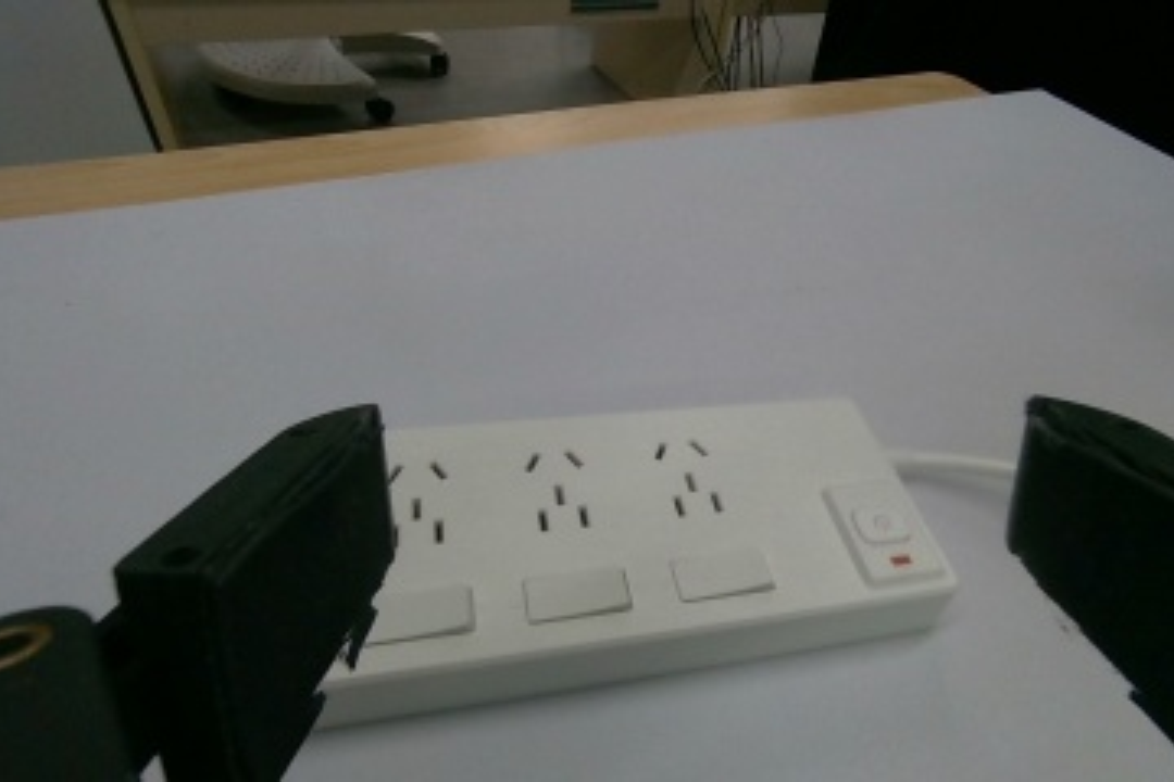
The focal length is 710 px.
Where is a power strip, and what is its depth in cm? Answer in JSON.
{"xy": [644, 545], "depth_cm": 21.5}
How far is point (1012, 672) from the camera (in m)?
0.225
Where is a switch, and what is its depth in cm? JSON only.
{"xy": [565, 594], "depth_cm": 19.8}
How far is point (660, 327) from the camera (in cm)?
32.8
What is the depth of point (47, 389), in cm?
25.9
